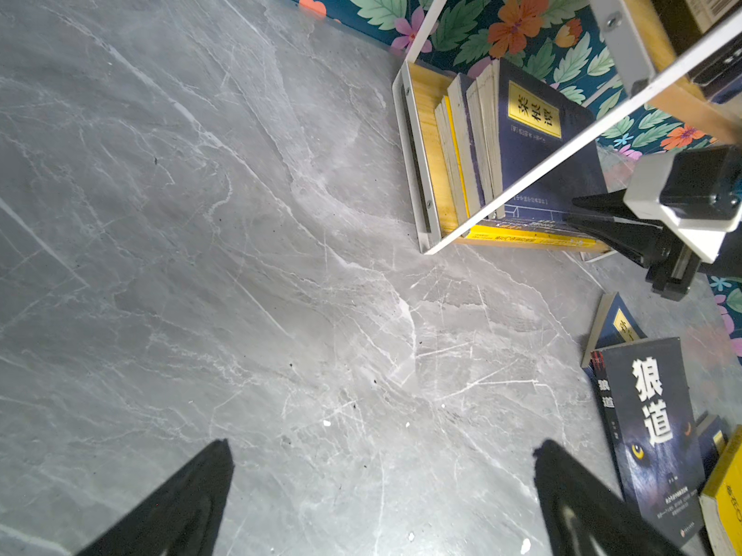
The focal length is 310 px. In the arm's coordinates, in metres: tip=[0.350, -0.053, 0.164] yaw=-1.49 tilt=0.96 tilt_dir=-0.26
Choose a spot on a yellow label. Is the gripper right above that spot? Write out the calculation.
Yellow label: pixel (531, 110)
Going straight down, the gripper lands at: (289, 443)
Error right in the picture ≈ 0.179 m
Error up in the picture ≈ 0.274 m
Picture right, in the arm's axes = (cos(yaw), sin(yaw)) = (cos(-1.49), sin(-1.49)) = (0.081, -0.997)
Picture up, in the arm's axes = (-sin(yaw), cos(yaw)) = (0.997, 0.081)
Move = error right * picture right + error up * picture up = 0.179 * (0.081, -0.997) + 0.274 * (0.997, 0.081) = (0.288, -0.156) m
New position = tip + move = (0.350, -0.053) + (0.288, -0.156) = (0.638, -0.209) m
Distance to move = sqrt(0.288^2 + (-0.156)^2) = 0.328 m
Lined up (within 0.02 m)? 0.328 >= 0.02, so no
